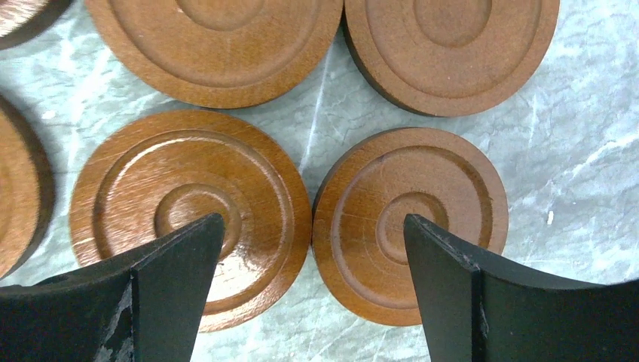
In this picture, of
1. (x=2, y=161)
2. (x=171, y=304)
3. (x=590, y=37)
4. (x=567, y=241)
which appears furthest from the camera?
(x=567, y=241)

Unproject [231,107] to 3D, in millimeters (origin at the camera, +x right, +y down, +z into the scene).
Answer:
(-42, -33, 147)

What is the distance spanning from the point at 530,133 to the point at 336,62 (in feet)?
0.389

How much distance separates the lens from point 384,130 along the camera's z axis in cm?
17.2

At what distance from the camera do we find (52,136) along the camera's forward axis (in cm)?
14.8

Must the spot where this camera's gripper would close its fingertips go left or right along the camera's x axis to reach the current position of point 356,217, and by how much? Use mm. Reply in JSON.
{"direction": "right", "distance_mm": 21}

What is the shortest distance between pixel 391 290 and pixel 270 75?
5.01 inches

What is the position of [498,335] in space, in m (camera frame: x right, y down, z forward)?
(0.037, 0.033, 0.069)

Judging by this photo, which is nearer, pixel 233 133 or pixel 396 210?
pixel 233 133

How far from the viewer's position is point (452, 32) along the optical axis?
0.161 meters

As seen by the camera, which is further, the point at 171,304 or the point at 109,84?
the point at 109,84

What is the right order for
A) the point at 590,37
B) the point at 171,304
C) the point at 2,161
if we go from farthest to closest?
the point at 590,37 > the point at 2,161 > the point at 171,304

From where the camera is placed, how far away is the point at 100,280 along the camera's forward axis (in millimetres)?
74

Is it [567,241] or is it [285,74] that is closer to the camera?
[285,74]

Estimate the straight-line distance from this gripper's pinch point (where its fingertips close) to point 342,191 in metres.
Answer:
0.024

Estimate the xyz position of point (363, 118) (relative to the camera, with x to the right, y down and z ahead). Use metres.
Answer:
(0.020, -0.032, 0.169)

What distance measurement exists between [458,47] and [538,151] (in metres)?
0.080

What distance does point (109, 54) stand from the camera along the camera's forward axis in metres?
0.146

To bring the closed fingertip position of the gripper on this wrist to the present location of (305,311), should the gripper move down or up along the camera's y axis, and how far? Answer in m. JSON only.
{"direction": "down", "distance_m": 0.055}

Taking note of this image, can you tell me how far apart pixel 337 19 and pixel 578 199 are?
0.589ft

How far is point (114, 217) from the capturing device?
150mm

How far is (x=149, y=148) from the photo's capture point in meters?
0.147

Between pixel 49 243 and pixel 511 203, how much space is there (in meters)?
0.245

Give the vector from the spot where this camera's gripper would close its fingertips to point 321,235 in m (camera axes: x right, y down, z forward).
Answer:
(0.004, 0.010, 0.016)

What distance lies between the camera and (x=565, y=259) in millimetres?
205

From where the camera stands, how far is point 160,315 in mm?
94
